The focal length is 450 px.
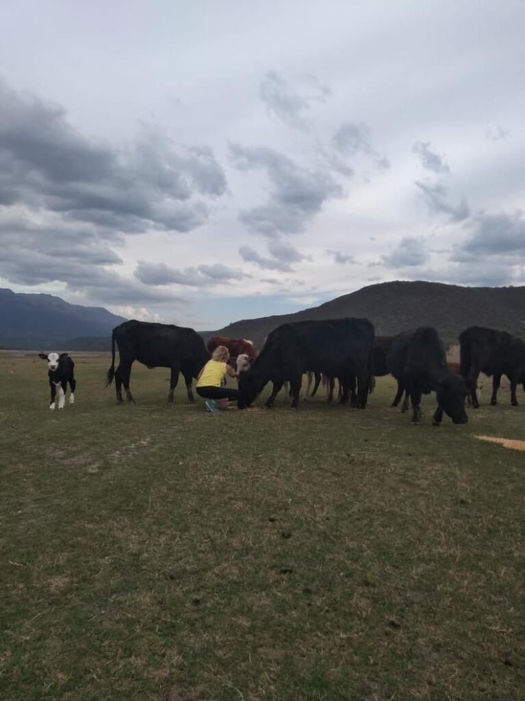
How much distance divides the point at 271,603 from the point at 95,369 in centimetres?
3207

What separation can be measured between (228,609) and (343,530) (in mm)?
1767

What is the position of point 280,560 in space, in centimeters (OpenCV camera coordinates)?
(17, 202, 432)

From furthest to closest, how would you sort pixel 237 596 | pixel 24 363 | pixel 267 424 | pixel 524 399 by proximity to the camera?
1. pixel 24 363
2. pixel 524 399
3. pixel 267 424
4. pixel 237 596

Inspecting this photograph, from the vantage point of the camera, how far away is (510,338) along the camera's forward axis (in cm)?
1480

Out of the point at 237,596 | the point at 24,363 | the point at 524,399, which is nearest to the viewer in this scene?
the point at 237,596

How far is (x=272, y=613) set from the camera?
3570 mm

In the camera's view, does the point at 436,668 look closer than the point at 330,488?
Yes

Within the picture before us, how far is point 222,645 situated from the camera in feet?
10.5

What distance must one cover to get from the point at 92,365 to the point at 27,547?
3937 cm

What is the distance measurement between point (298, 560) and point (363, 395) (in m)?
9.35

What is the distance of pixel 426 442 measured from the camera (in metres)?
8.60

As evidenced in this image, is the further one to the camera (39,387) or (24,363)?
(24,363)

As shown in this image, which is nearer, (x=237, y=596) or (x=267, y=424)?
(x=237, y=596)

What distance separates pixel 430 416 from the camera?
12.0m

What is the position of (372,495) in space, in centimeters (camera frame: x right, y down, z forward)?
(143, 188, 584)

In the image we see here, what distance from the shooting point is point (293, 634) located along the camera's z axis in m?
3.35

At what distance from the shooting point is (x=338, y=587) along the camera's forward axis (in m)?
3.94

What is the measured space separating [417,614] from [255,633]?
133 centimetres

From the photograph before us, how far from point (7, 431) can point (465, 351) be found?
1291 cm

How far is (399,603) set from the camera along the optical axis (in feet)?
12.3

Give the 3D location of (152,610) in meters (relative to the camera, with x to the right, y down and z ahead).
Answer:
(-0.87, 2.05, 3.55)

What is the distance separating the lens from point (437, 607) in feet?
12.2
